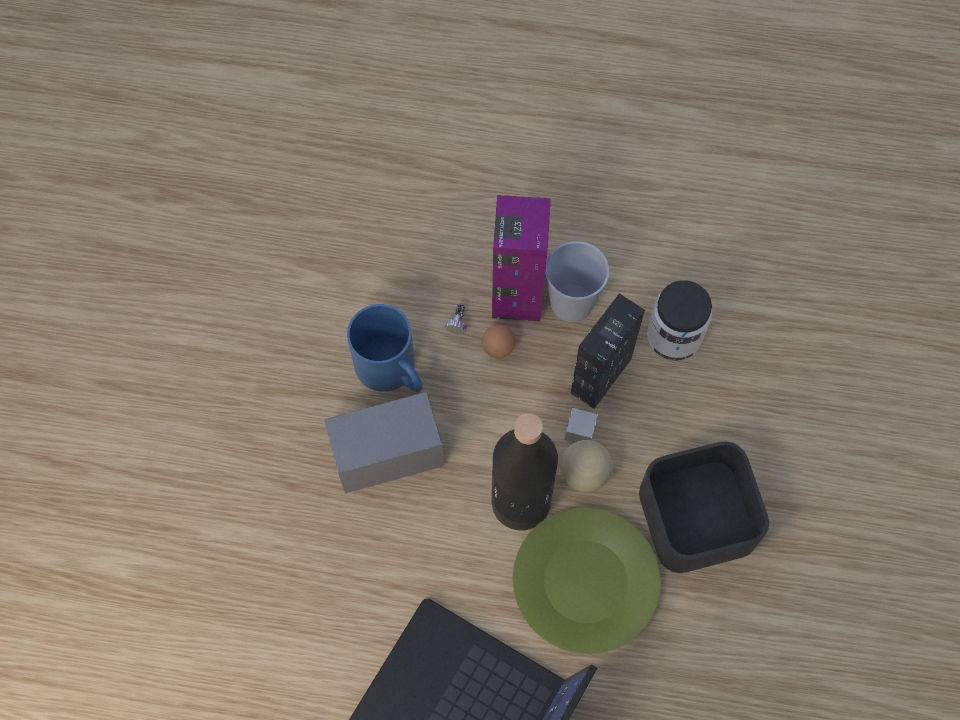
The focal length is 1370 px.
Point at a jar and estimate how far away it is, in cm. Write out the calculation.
Pixel: (679, 320)
Edge pixels: (653, 311), (706, 329)
Size in the image = √((706 − 653)² + (329 − 311)²) = 56 px
Physical size ≈ 7.1 cm
Depth = focal length × physical size ÷ size in the image = 1370 × 7.1 ÷ 56 = 173.7 cm
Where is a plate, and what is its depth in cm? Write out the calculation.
Pixel: (586, 580)
Edge pixels: (513, 581), (660, 581)
Size in the image = 660 − 513 = 147 px
Physical size ≈ 18.3 cm
Depth = focal length × physical size ÷ size in the image = 1370 × 18.3 ÷ 147 = 170.6 cm
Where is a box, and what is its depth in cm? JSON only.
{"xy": [606, 350], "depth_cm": 165.9}
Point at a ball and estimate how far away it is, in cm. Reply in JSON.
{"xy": [498, 341], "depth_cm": 179.8}
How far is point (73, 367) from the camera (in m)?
1.831
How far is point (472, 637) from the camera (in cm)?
168.7
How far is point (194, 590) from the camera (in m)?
1.721
